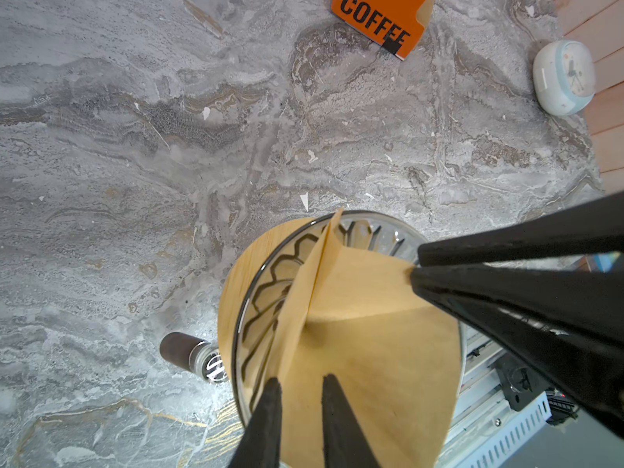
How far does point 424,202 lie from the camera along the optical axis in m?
0.353

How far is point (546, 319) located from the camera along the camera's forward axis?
3.18 inches

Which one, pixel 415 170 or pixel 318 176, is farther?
pixel 415 170

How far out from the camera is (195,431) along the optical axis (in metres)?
0.241

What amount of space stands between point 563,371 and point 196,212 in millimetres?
268

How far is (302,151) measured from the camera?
11.83 inches

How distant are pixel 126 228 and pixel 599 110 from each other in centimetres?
78.2

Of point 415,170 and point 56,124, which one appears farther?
point 415,170

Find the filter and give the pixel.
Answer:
[364, 344]

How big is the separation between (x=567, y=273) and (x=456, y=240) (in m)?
0.034

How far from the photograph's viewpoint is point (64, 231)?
8.62 inches

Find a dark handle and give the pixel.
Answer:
(181, 350)

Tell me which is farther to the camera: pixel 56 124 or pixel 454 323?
pixel 56 124

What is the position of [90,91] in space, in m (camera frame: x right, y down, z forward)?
(-0.203, -0.123, 0.234)

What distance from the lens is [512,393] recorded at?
0.365 metres

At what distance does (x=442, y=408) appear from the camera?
0.125 m

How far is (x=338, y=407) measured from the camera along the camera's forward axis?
75mm

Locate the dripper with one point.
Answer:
(279,284)

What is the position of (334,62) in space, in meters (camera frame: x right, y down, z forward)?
(0.025, -0.193, 0.323)

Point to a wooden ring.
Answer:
(243,275)

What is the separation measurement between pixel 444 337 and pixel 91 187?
11.64 inches
